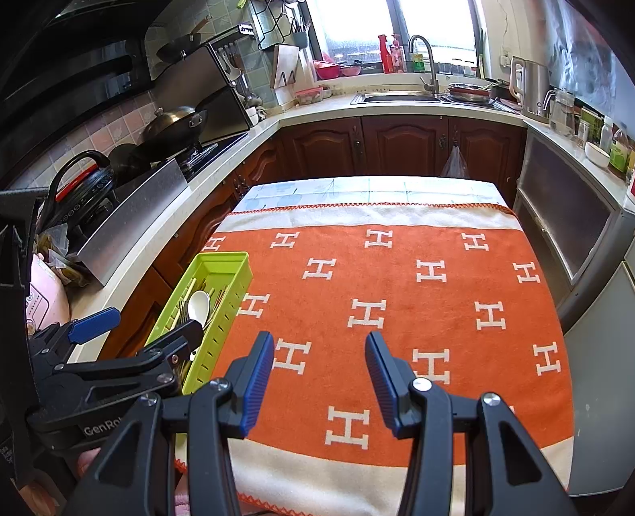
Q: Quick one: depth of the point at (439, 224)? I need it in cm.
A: Maybe 41.1 centimetres.
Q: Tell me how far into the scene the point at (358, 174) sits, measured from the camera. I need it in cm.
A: I'd estimate 106.6 centimetres.
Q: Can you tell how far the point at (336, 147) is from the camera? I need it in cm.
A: About 99.7 centimetres.
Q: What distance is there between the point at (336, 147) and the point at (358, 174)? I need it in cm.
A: 15.9 centimetres or so.
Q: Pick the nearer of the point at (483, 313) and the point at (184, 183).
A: The point at (483, 313) sits closer.
